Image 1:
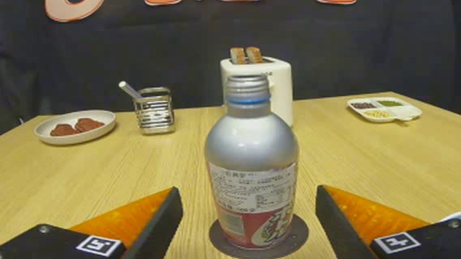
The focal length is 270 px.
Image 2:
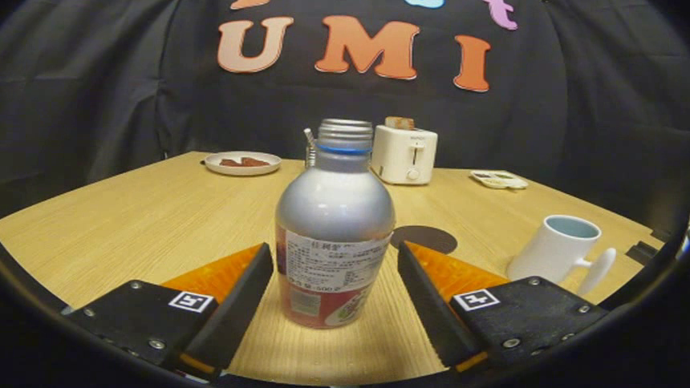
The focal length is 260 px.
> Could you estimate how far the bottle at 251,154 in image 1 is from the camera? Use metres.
The depth of the bottle at 251,154 in image 1 is 0.163 meters.
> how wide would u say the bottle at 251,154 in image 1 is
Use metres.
From the image, the width of the bottle at 251,154 in image 1 is estimated at 0.062 meters.
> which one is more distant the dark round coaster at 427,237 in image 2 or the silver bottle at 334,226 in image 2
Comparing how far the dark round coaster at 427,237 in image 2 and the silver bottle at 334,226 in image 2 are from the camera, the farther is the dark round coaster.
